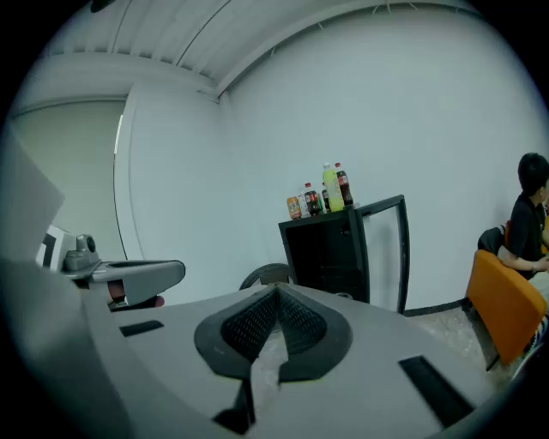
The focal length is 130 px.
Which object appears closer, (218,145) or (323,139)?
(323,139)

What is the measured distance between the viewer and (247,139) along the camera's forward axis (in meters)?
1.149

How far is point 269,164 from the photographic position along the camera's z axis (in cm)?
107.4

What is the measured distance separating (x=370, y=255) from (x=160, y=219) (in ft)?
4.204

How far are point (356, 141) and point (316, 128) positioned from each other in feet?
1.014

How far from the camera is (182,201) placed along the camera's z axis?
2.985 ft

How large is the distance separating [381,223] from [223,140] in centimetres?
153.7

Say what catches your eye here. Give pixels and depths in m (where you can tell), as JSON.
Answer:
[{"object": "small black fridge", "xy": [327, 258]}, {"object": "drinks", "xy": [332, 189], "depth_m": 0.538}]

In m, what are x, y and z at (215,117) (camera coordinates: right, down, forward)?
(-0.686, -1.163, 1.170)

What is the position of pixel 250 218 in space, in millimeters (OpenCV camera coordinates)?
(-249, -16, 1265)

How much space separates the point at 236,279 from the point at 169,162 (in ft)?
3.905

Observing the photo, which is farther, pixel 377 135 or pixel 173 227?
pixel 173 227

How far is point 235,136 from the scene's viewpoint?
47.85 inches

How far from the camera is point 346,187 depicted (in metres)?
0.650

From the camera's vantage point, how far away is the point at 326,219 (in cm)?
52.7

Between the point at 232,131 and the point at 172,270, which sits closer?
the point at 172,270

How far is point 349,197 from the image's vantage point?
0.653 m

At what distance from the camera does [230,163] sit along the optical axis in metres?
1.237
